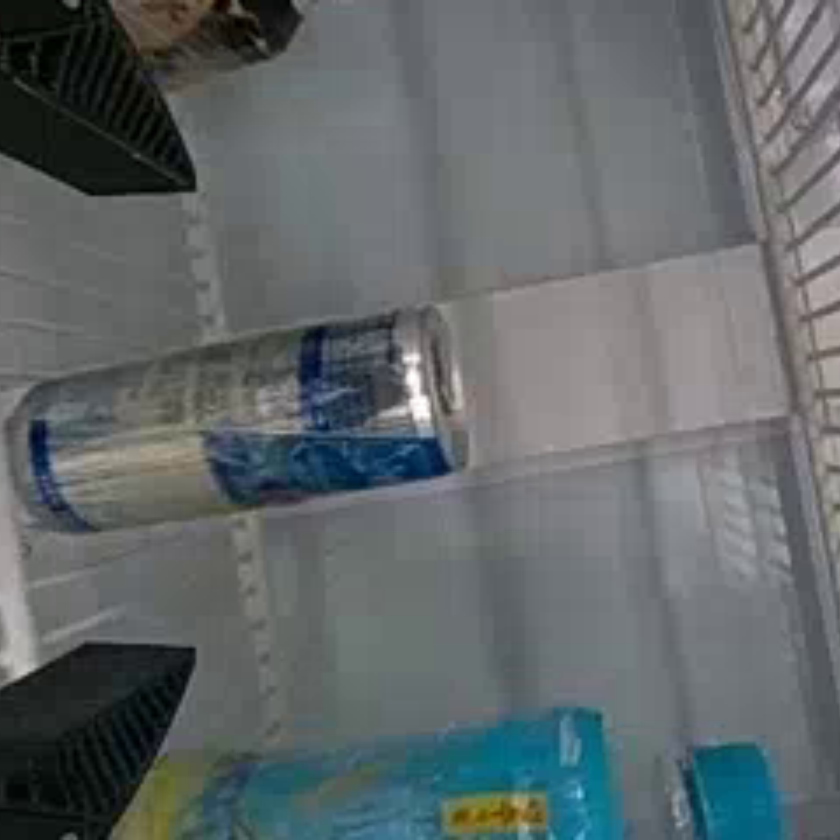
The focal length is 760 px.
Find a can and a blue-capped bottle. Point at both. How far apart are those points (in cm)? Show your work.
Can: at (323, 418), depth ≈ 21.3 cm
Blue-capped bottle: at (421, 782), depth ≈ 21.8 cm
Difference across the image ≈ 10.8 cm
Depth difference = 21.8 − 21.3 = 0.5 cm
Distance = √(difference across the image² + depth difference²) = √(10.8² + 0.5²) = 10.8 cm
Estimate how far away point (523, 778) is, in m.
0.211
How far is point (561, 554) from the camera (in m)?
0.390
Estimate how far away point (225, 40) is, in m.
0.250
